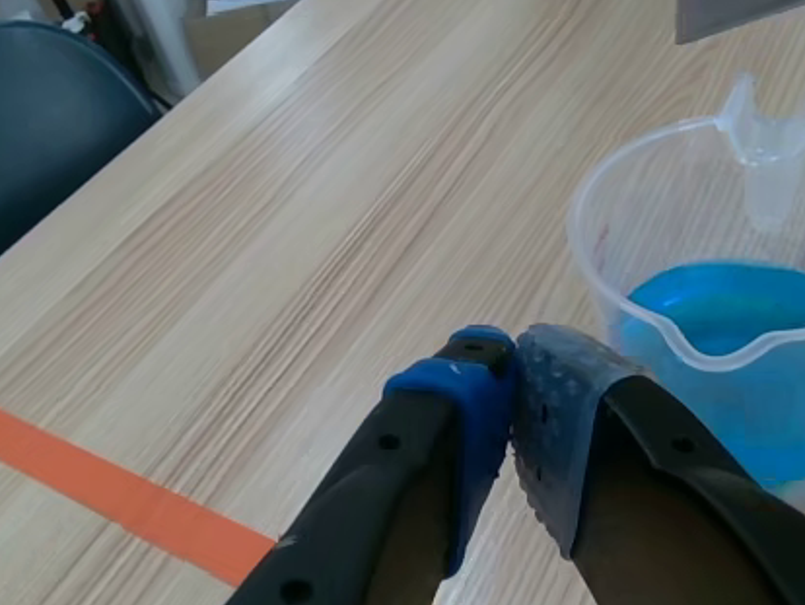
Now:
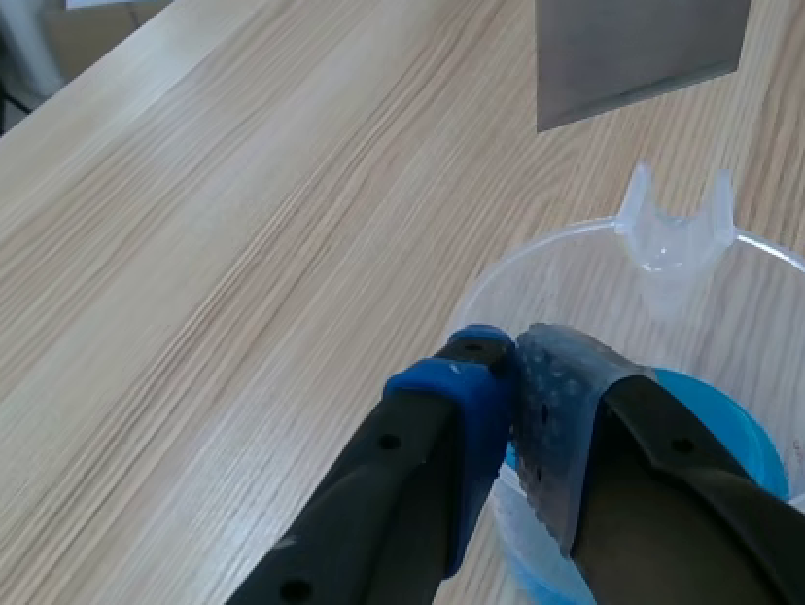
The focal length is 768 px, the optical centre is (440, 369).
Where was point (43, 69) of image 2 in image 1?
[184, 69]
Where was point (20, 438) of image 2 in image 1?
[205, 338]
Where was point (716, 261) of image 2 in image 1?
out of view
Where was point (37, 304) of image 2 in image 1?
[214, 236]
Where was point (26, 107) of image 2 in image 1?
[168, 104]
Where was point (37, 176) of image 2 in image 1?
[208, 135]
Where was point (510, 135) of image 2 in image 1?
[627, 83]
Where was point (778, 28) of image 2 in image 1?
out of view
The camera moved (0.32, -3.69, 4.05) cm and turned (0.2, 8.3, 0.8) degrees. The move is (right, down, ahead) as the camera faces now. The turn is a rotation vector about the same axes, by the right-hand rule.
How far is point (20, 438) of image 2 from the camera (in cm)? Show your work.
In image 1: (205, 338)
Lens distortion: small
With the camera's turn undone = (205, 338) rotated by (-0.2, -8.3, -0.8) degrees = (76, 343)
Shift in y = 343 - 438 = -95 px
Pixels from centre = 343 - 369 = -26 px
Depth = (focal length · move down - pixels from centre · move ahead) / shift = (768 · (-3.69) - (-26) · 4.05) / (-95) = (-2833.92 - (-105.3)) / (-95) = -2728.62 / (-95) = 28.7 cm
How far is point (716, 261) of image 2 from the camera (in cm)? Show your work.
In image 1: out of view, so can't triangulate
Depth by eye ≈ 19.5 cm
